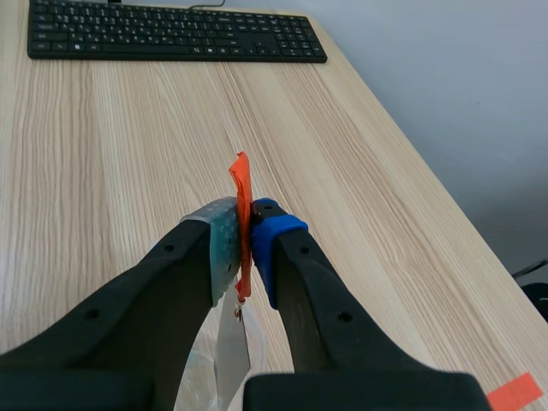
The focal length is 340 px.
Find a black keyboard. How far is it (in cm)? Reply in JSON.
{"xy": [65, 29], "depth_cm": 42.4}
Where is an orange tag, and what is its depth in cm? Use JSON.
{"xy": [244, 209], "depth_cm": 11.9}
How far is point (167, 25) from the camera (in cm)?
47.9
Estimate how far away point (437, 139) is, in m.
0.71
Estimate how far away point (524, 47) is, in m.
0.54
